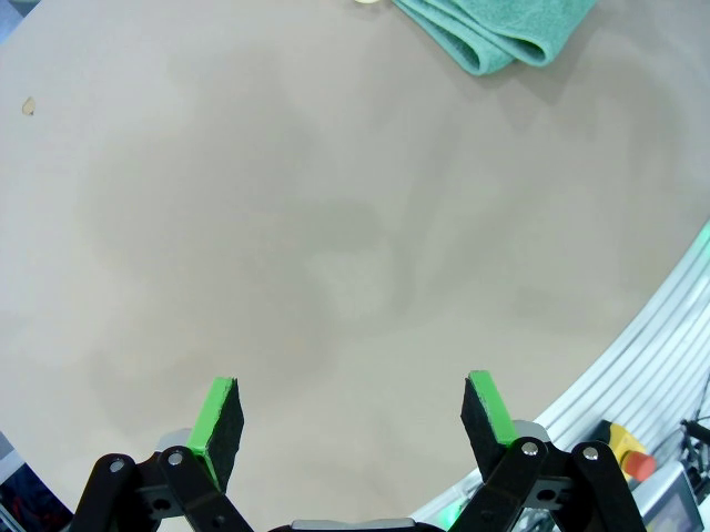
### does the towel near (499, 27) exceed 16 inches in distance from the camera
no

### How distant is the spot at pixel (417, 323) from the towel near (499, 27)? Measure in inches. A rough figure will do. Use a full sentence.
In the real scene, the towel near (499, 27) and the spot at pixel (417, 323) are separated by 10 inches, point to point.

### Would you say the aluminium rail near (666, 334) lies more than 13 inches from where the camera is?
yes

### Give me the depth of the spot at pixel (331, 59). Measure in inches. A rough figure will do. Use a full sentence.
The distance between the camera and the spot at pixel (331, 59) comes out to 10 inches.

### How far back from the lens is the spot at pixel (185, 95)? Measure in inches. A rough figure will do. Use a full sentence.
The distance from the camera to the spot at pixel (185, 95) is 10 inches.

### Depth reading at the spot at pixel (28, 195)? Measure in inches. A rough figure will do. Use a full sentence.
The distance between the lens and the spot at pixel (28, 195) is 10 inches.

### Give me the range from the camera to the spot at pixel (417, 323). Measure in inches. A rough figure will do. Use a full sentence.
The depth at the spot at pixel (417, 323) is 12 inches.

